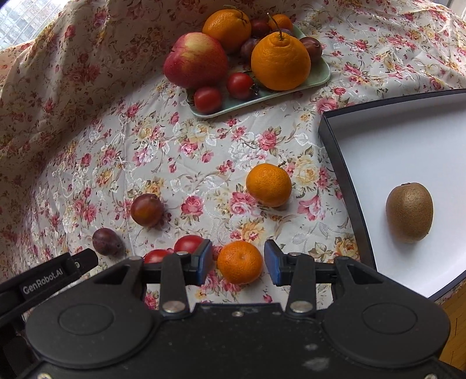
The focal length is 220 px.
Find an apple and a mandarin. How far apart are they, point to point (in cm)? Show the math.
Apple: pixel (196, 62), depth ≈ 20.2 cm
Mandarin: pixel (240, 259), depth ≈ 18.2 cm
Offset across the image ≈ 20.3 cm
Depth offset = 20.2 − 18.2 = 2.0 cm
Straight-line distance = √(offset across the image² + depth offset²) = √(20.3² + 2.0²) = 20.4 cm
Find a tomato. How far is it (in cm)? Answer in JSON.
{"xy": [207, 98], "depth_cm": 23.0}
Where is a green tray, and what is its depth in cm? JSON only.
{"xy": [319, 75], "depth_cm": 23.5}
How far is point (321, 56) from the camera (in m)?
0.24
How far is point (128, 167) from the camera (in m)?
0.26
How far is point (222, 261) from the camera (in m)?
0.18
